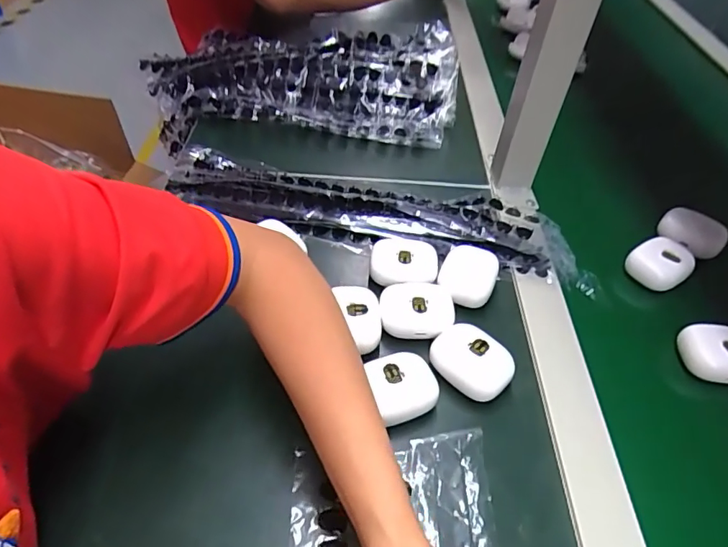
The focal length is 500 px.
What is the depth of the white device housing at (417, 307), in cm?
39.9
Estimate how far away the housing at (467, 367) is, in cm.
37.1
